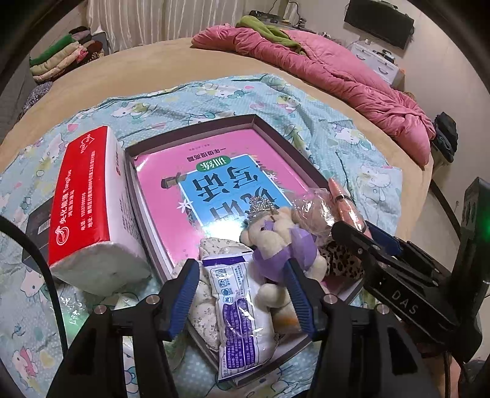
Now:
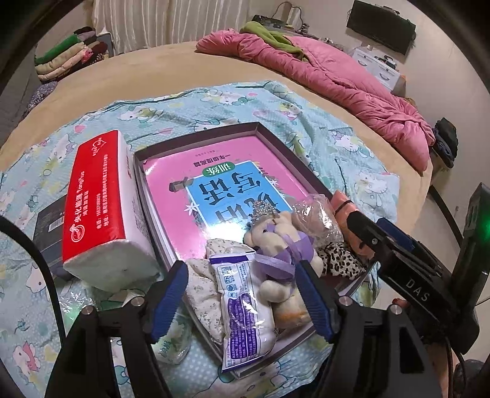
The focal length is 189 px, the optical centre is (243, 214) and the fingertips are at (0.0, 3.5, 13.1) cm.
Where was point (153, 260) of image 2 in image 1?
[144, 262]
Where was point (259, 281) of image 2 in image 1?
[256, 284]
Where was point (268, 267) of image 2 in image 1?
[266, 269]
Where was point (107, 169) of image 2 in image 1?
[93, 167]
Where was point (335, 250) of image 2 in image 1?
[338, 248]
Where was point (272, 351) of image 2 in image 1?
[272, 358]
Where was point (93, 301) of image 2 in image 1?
[84, 306]
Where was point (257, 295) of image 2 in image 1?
[254, 300]
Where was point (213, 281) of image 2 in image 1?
[207, 285]
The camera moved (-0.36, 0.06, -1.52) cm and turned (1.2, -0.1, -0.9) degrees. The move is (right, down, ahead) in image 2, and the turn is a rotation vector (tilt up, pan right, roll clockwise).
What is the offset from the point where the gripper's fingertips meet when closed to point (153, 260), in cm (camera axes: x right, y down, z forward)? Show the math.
In image 1: (144, 262)
Lens distortion: too large to triangulate
Depth by eye ≈ 16.4 cm
Right of the camera ≈ -8.6 cm
Down from the camera ≈ 4.5 cm
From the fingertips = (right, down, depth) - fingertips = (-8.6, 4.5, 16.4) - (0.0, 3.5, 13.1) = (-8.6, 1.0, 3.3) cm
Between the fingers? no
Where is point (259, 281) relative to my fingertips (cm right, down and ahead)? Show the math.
In image 1: (256, 284)
Lens distortion: small
With the camera's turn undone = (256, 284) rotated by (-1.2, 0.1, 0.9) degrees = (255, 289)
Parallax in y = 289 - 281 = 8 px, too small to triangulate
Depth by eye ≈ 15.2 cm
Right of the camera ≈ 1.4 cm
Down from the camera ≈ 5.7 cm
From the fingertips = (right, down, depth) - fingertips = (1.4, 5.7, 15.2) - (0.0, 3.5, 13.1) = (1.4, 2.2, 2.1) cm
Between the fingers? no
